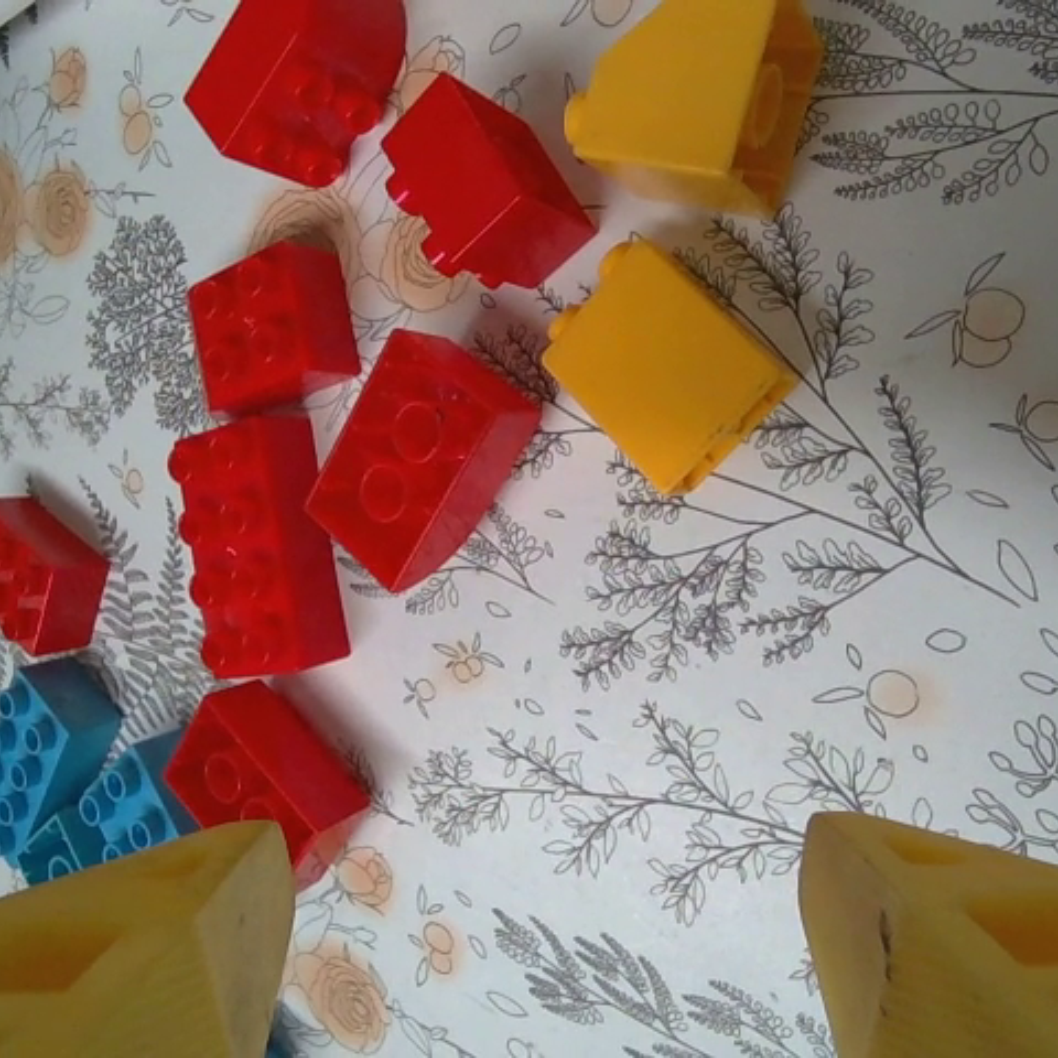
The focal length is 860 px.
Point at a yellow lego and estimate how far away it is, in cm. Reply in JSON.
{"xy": [668, 373], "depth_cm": 15.9}
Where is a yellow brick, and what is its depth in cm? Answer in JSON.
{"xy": [693, 109], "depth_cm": 13.7}
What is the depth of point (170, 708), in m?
0.26
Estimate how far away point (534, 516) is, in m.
0.19
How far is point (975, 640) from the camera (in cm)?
15.2
